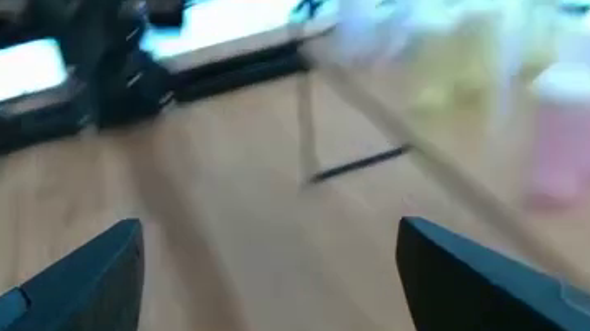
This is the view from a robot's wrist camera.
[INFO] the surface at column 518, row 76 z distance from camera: 374 mm.
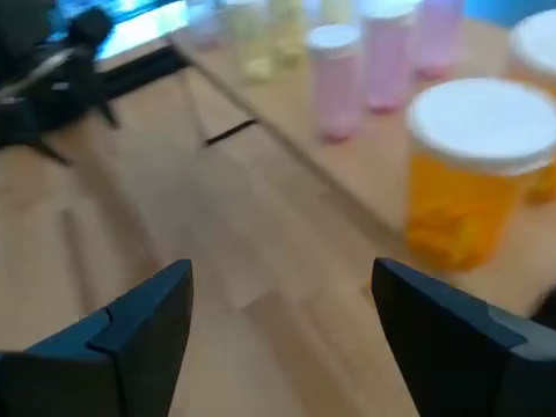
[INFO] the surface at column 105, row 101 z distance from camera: 393 mm.
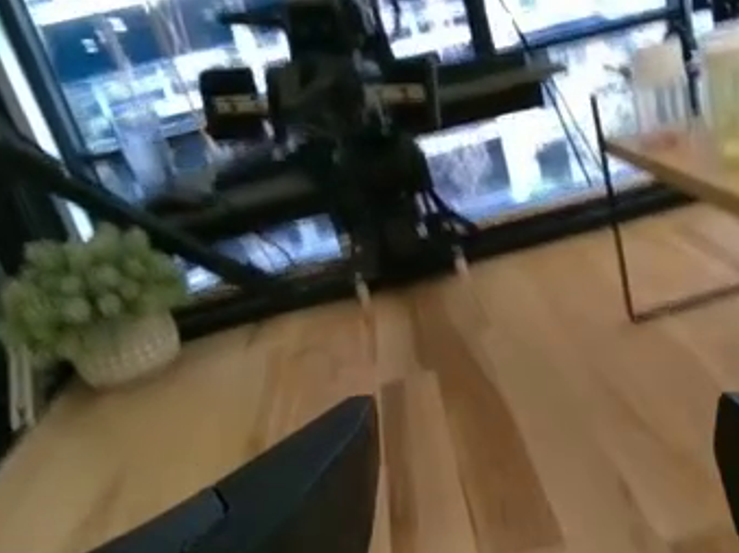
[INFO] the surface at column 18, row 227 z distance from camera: 726 mm.
